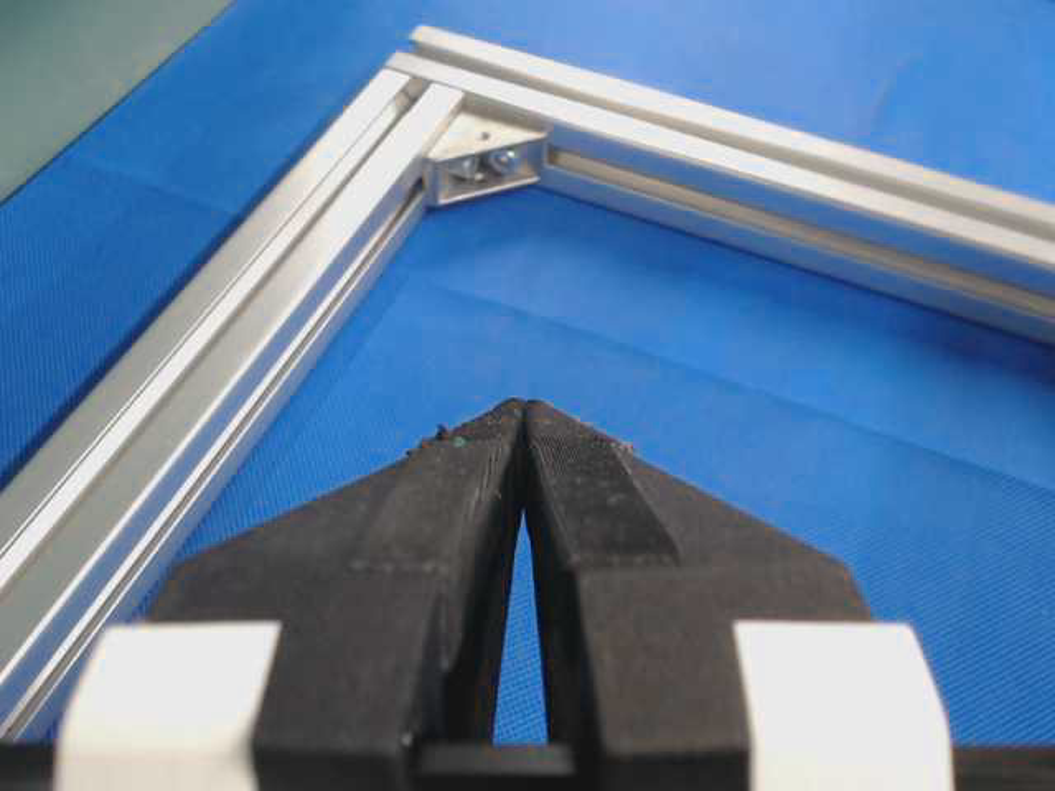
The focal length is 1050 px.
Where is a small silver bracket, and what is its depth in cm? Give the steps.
Location: (485, 155)
Edges: (427, 158), (543, 158)
Size in the image = 543 - 427 = 116 px
Physical size: about 4.0 cm
Distance = focal length * physical size / size in the image = 1050 * 4.0 / 116 = 36.2 cm
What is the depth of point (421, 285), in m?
0.320
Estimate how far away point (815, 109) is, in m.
0.390
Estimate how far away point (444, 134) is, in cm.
34.7
